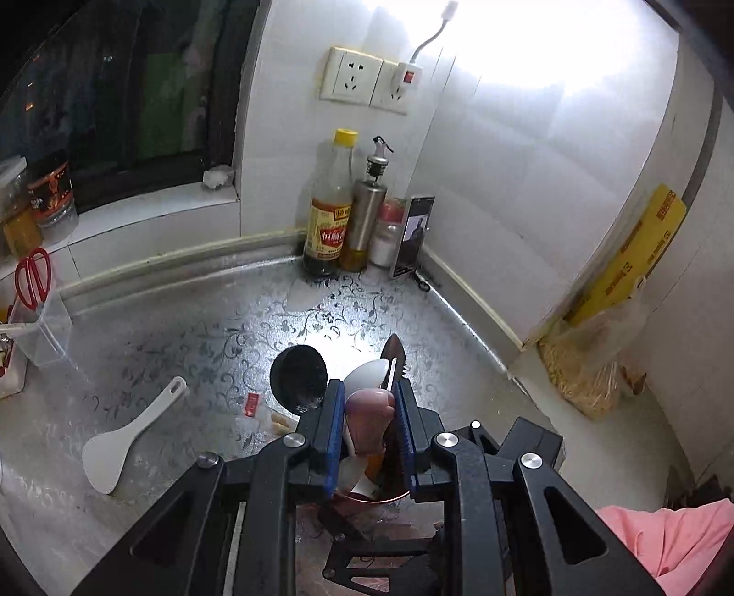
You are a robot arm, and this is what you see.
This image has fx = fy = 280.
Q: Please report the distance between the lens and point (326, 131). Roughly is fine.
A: 15 inches
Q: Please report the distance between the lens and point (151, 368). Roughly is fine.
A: 12 inches
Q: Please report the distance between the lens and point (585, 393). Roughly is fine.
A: 17 inches
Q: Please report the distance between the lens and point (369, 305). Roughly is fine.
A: 19 inches
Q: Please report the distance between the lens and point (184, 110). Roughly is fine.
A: 12 inches
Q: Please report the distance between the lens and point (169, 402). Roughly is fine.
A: 11 inches
